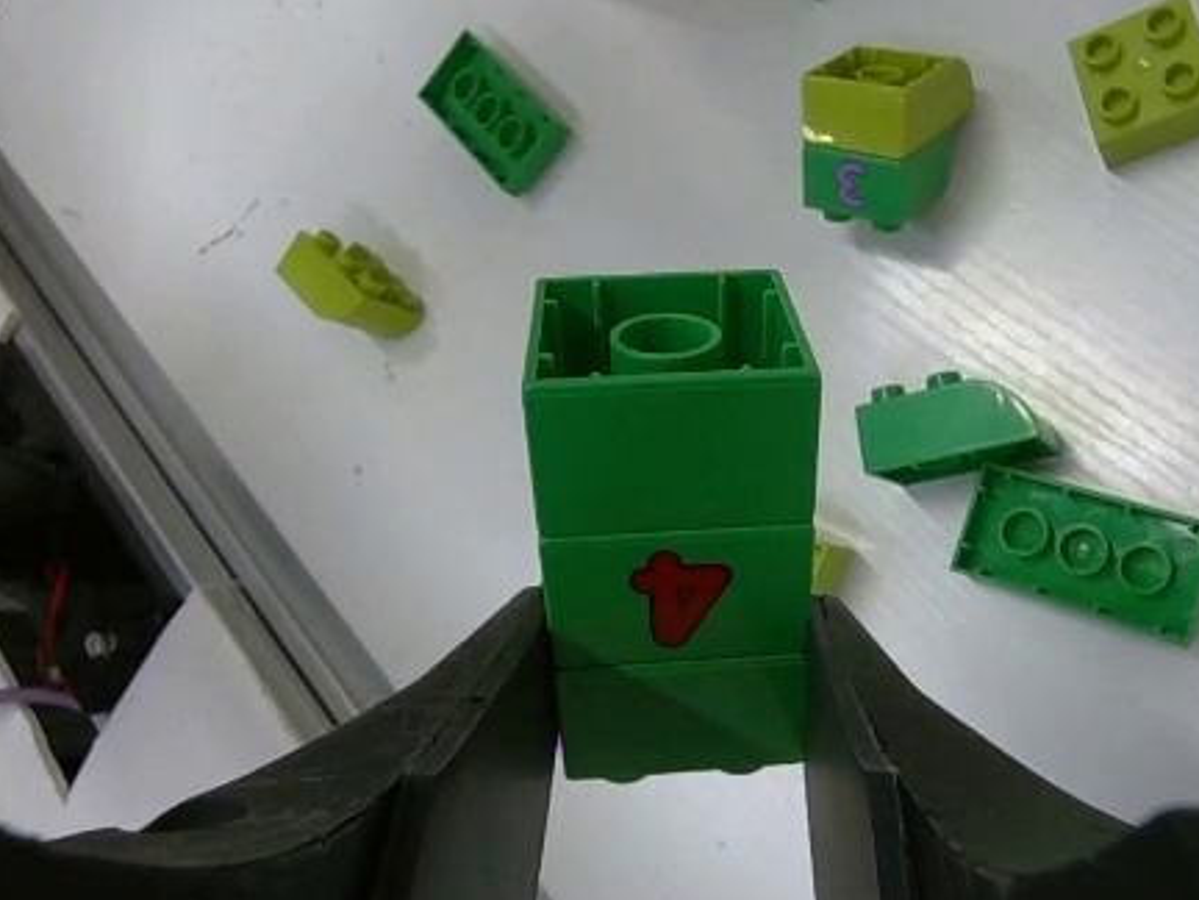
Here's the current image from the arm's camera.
Would pushing the curved dark green lego at pixel (481,98) to the left, as seen from the camera, move it toward the square green brick at pixel (1153,95)?
Answer:
no
Is it wrong to say that the square green brick at pixel (1153,95) sits left of the curved dark green lego at pixel (481,98) from the camera's point of view?
Answer:
yes
